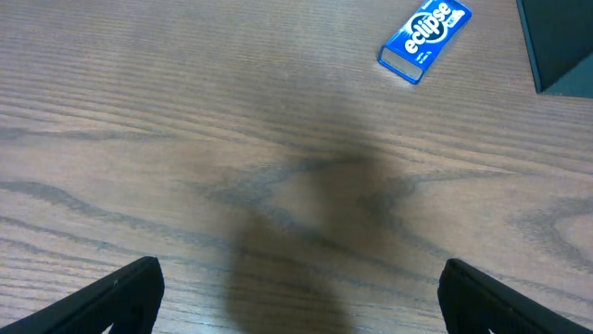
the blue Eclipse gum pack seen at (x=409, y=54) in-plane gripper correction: Right: 8 centimeters, then up: 5 centimeters
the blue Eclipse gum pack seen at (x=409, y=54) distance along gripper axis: 17 centimeters
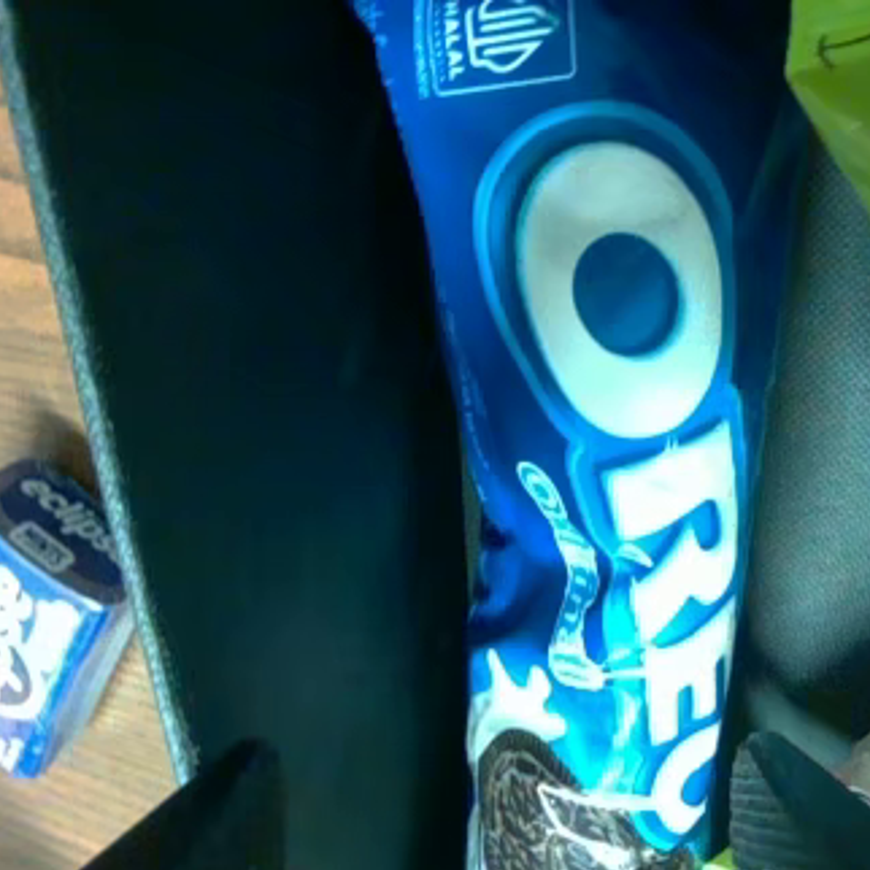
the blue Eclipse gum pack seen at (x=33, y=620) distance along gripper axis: 8 centimeters
